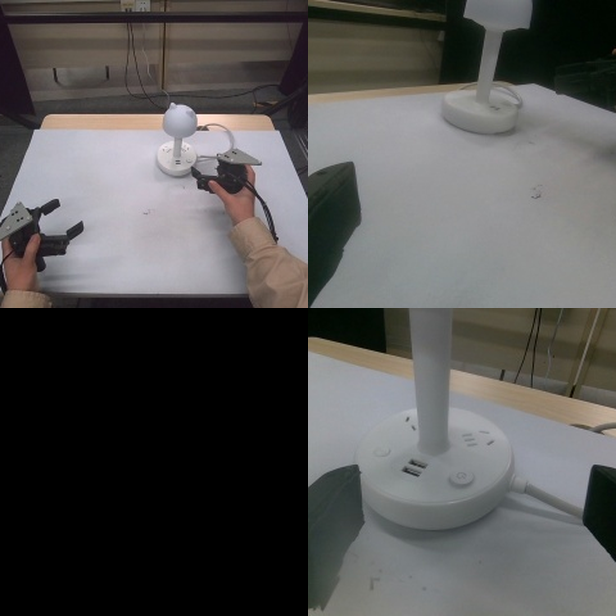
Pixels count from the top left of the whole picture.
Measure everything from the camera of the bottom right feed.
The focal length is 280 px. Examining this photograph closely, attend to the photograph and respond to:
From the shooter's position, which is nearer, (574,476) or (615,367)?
(574,476)

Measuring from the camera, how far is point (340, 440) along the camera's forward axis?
0.822 feet

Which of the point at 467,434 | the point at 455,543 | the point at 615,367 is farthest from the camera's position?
the point at 615,367

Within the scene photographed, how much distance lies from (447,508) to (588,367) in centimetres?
134.5

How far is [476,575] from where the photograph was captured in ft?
0.527

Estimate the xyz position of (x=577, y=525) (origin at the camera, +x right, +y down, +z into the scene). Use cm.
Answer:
(7.7, 4.3, 19.1)

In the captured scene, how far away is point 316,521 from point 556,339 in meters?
1.405

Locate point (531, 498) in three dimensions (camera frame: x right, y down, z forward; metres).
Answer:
(0.051, 0.027, 0.207)

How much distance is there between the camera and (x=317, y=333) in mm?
933

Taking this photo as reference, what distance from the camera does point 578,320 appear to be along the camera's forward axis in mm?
1194

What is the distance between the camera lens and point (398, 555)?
0.167 meters

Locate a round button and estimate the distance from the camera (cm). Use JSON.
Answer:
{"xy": [461, 479], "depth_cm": 17.5}

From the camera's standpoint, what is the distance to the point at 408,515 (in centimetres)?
16.7

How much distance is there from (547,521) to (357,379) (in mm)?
285

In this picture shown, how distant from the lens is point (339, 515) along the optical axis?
0.249 ft

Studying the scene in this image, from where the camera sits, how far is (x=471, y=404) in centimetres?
30.7

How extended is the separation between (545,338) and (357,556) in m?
1.351

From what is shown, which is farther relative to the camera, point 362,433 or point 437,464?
point 362,433
